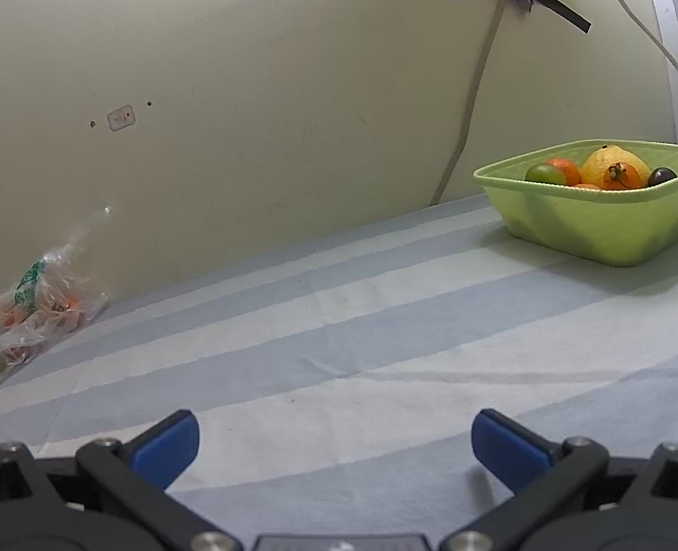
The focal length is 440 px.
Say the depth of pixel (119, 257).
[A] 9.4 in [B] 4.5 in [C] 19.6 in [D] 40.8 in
[C]
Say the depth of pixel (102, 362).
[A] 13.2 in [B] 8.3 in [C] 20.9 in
[A]
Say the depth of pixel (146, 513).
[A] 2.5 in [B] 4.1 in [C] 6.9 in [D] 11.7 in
[A]
